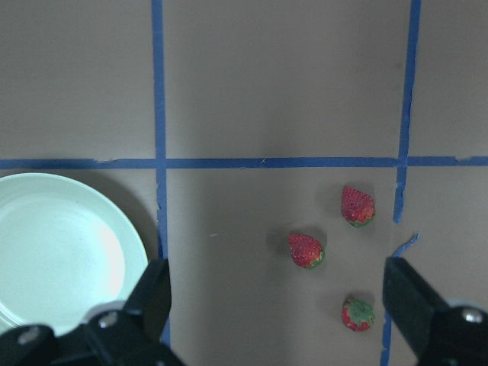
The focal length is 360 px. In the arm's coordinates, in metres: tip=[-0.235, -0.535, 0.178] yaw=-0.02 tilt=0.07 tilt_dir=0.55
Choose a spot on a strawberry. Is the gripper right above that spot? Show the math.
Strawberry: at (358, 203)
Going straight down, the gripper lands at: (254, 187)
Gap right in the picture ≈ 0.096 m
Gap up in the picture ≈ -0.013 m
Picture right, in the arm's axes = (cos(yaw), sin(yaw)) = (cos(-0.02), sin(-0.02)) = (1.000, -0.020)
Picture up, in the arm's axes = (-sin(yaw), cos(yaw)) = (0.020, 1.000)
Move = gap right * picture right + gap up * picture up = 0.096 * (1.000, -0.020) + (-0.013) * (0.020, 1.000) = (0.096, -0.015) m
Goal = tip + move = (-0.235, -0.535) + (0.096, -0.015) = (-0.139, -0.550) m
Length of the move = sqrt(0.096^2 + (-0.015)^2) = 0.097 m
Lined up (within 0.02 m)? 0.097 >= 0.02, so no
